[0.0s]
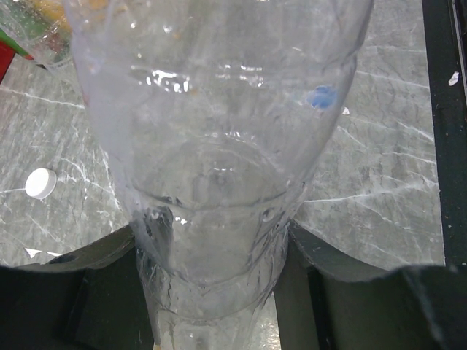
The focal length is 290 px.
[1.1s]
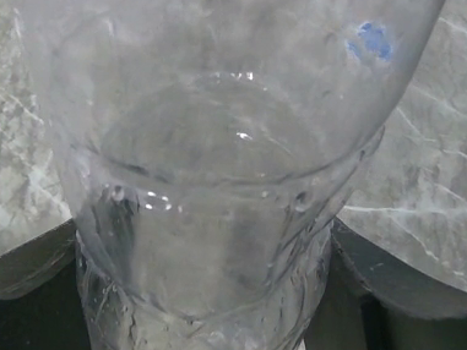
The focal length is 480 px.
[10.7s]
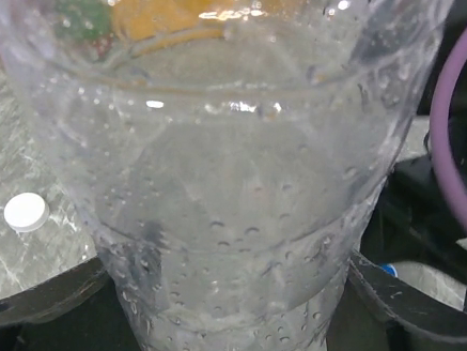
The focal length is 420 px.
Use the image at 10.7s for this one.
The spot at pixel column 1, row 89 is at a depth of 52.8 centimetres.
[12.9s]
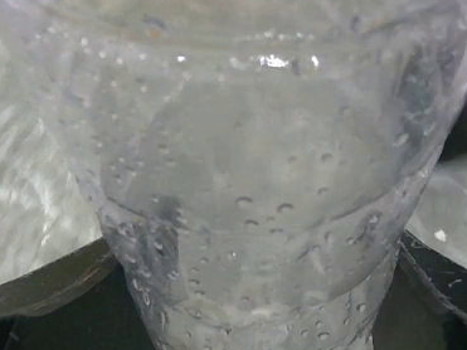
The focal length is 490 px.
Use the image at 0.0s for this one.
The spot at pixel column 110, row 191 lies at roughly 33.2 centimetres from the camera.
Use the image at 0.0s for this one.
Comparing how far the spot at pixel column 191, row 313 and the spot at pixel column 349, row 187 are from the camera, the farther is the spot at pixel column 349, row 187.
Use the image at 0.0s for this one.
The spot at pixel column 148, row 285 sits 10.5 centimetres from the camera.
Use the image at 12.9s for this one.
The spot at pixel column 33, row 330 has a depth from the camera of 7.1 centimetres.
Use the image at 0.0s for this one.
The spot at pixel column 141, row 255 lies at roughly 10.5 centimetres from the camera.
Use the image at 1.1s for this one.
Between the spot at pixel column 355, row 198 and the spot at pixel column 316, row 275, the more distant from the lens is the spot at pixel column 355, row 198.
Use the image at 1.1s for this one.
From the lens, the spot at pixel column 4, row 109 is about 29.6 centimetres away.
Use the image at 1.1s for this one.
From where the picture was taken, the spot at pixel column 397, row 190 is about 26.1 centimetres away.
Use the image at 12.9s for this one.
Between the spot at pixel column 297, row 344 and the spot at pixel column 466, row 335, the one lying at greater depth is the spot at pixel column 297, row 344.
